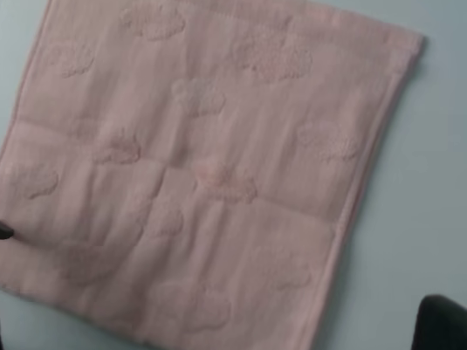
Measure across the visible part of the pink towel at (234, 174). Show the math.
Physical size ~ 24.6 cm
Opposite edges: (17, 96), (352, 217)
Apparent size = sqrt((352 - 17)**2 + (217 - 96)**2) = 356 px
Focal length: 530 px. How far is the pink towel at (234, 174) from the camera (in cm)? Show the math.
Depth = focal length * physical size / apparent size = 530 * 24.6 / 356 = 36.6 cm
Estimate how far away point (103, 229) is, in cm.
37.2
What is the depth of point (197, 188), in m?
0.362
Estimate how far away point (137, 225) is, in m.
0.368
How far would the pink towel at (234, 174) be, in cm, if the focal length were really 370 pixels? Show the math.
Depth = focal length * physical size / apparent size = 370 * 24.6 / 356 = 25.6 cm
